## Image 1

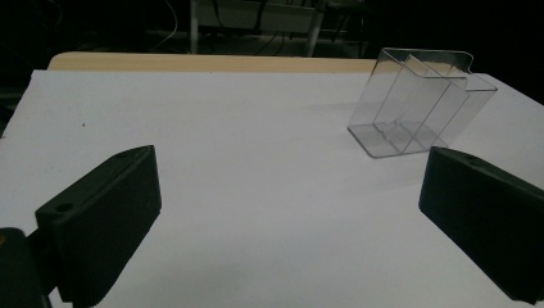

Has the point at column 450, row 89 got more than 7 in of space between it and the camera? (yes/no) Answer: yes
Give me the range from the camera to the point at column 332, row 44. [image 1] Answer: 87.5 in, roughly.
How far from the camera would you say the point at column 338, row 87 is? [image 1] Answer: Somewhere near 16.9 in.
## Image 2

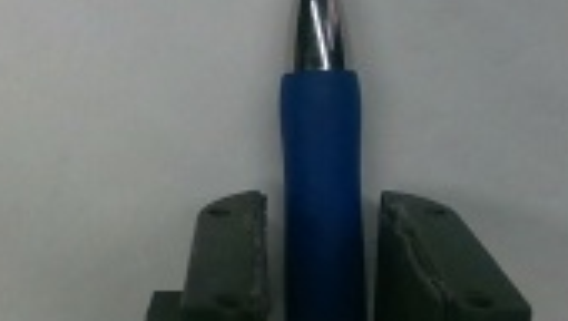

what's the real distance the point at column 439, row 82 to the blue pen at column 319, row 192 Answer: I get 1.3 in.
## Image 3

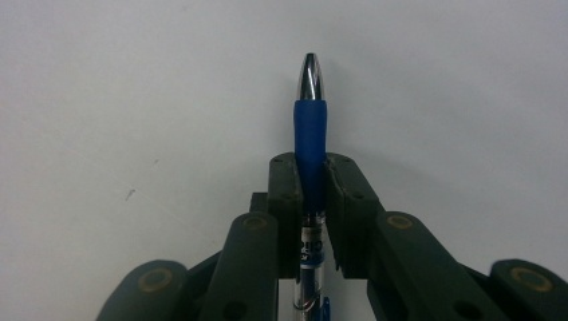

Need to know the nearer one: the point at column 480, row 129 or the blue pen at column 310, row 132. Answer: the blue pen at column 310, row 132
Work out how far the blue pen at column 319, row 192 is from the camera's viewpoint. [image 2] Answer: It's 3.8 in away.
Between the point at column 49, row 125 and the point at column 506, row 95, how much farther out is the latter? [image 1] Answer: Close to 10.8 in.
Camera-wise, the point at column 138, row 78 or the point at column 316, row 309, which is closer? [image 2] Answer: Should be the point at column 316, row 309.
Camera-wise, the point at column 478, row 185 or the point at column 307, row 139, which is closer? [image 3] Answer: The point at column 307, row 139, I think.
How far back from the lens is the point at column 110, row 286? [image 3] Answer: The point at column 110, row 286 sits about 5.3 in away.
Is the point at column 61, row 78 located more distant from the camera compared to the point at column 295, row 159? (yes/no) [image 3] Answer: yes
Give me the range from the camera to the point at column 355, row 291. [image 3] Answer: It's about 4.5 in away.
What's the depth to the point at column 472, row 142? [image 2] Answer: 4.6 in, roughly.
